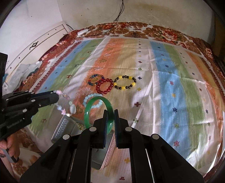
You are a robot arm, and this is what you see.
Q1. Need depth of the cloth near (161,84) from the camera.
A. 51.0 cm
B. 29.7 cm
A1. B.

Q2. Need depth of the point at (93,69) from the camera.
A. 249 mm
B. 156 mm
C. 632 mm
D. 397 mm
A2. D.

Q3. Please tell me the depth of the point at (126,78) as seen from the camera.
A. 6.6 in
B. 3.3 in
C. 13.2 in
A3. C.

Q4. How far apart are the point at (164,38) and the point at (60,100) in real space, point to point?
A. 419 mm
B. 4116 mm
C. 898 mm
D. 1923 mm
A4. C.

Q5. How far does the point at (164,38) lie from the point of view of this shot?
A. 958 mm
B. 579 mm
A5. B.

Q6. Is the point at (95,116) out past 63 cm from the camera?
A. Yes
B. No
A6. B.

